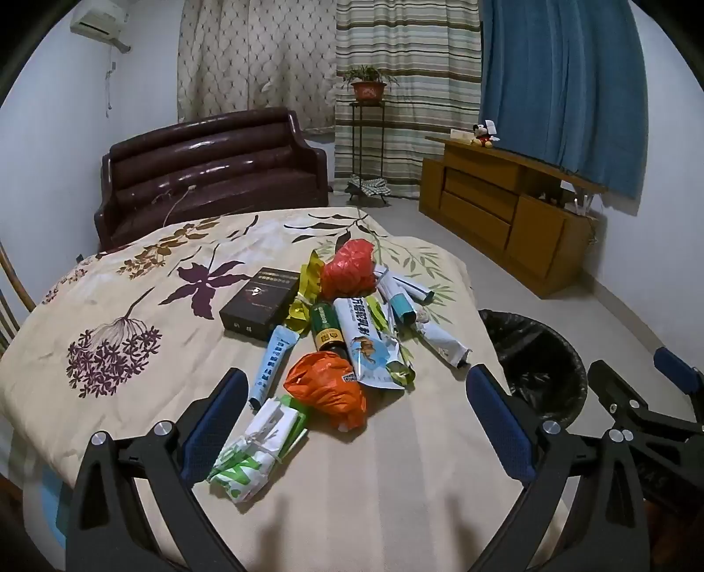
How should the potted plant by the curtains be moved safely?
Hold it by its pot rather than its leaves, and keep it upright so the soil doesn't spill.
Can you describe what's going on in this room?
A pile of mixed items, including crumpled plastic bags, tubes and wrappers, sits on a table covered with a floral cloth, with dark gripper arms reaching in from the near edge. Behind it are a shiny dark sofa, a wooden cabinet, a plant on a tall stand and several curtains.
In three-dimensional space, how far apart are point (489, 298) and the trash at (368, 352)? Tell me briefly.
About 1.263 m.
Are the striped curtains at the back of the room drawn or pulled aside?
Drawn closed
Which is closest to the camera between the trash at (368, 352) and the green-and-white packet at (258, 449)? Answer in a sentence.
The green-and-white packet is closest.
